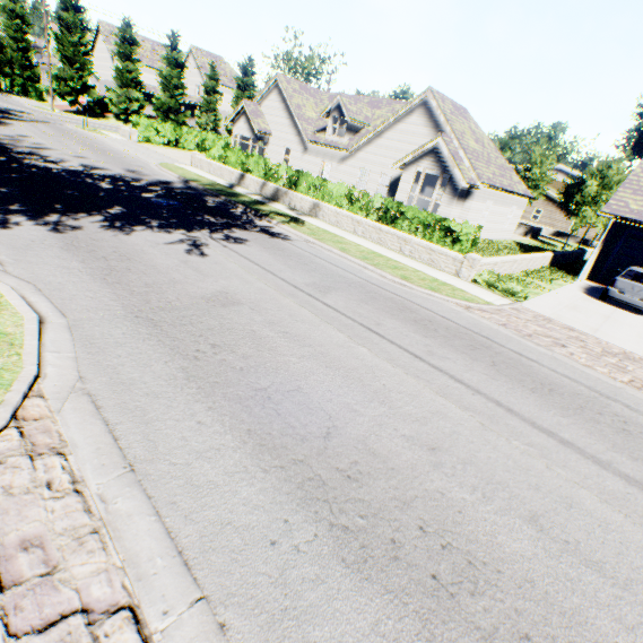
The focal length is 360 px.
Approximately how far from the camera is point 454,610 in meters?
2.90

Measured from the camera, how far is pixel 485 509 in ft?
12.9

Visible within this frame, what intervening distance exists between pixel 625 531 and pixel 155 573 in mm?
4969

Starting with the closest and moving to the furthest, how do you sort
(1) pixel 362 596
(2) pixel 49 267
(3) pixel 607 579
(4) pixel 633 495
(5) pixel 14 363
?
1. (1) pixel 362 596
2. (3) pixel 607 579
3. (5) pixel 14 363
4. (4) pixel 633 495
5. (2) pixel 49 267

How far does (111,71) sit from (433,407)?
74.7m

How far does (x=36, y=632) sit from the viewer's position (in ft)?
7.12

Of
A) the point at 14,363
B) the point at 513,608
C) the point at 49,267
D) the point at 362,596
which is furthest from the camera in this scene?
the point at 49,267

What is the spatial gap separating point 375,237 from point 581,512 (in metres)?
12.6

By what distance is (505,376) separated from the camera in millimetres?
6979

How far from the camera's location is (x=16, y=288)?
570 centimetres

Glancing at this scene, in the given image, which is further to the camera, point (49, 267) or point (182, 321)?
point (49, 267)

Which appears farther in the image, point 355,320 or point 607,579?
point 355,320

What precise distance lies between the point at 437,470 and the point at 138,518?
3200 mm

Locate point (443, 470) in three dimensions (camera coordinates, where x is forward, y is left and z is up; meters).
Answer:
(4.31, -1.46, -1.79)

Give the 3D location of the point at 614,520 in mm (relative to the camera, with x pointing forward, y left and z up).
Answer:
(4251, -3439, -2342)

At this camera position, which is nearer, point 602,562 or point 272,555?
point 272,555

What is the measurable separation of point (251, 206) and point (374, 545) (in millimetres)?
15382

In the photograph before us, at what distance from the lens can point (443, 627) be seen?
109 inches

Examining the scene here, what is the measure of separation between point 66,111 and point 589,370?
2291 inches

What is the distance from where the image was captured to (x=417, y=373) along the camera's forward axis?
6.30 meters

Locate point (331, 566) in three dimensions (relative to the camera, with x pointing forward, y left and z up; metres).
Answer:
(2.97, -0.08, -2.04)

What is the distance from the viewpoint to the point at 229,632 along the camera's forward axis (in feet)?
7.90

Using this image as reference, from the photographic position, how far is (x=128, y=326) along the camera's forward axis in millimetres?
5505
